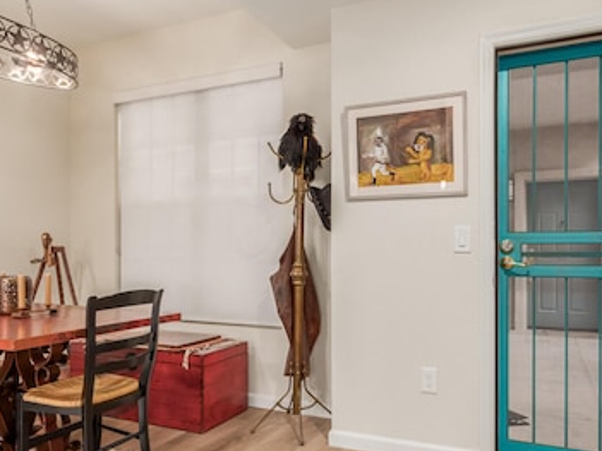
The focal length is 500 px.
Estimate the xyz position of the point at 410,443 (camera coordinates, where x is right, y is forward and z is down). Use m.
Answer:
(0.58, 2.58, 1.15)

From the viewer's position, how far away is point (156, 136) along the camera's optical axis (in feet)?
13.1

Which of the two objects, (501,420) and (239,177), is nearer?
(501,420)

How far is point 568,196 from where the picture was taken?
244 cm

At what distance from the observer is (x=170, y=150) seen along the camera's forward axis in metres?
3.93

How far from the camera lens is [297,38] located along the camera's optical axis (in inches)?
130

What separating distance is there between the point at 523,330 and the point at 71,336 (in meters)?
2.14

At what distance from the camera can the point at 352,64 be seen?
286 cm

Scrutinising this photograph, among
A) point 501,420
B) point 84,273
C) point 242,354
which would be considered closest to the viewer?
point 501,420

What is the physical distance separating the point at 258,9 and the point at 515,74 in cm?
143

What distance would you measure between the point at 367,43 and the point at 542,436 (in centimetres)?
228

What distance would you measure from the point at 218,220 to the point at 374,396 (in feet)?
5.65

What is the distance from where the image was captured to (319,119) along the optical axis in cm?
338

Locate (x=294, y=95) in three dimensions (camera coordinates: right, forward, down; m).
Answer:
(-0.05, 3.47, -0.87)

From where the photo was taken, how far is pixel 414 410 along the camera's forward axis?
2.59 metres

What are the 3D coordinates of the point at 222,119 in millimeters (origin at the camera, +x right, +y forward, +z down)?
(-573, 3728, -762)

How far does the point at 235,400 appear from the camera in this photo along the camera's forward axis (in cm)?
334

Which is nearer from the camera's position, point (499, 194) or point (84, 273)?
point (499, 194)

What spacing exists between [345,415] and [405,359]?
1.61 ft

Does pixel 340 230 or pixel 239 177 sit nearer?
pixel 340 230

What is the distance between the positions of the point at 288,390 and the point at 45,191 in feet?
8.35

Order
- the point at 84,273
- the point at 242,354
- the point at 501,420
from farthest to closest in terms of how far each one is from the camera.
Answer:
the point at 84,273 > the point at 242,354 > the point at 501,420

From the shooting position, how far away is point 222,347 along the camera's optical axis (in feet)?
10.8
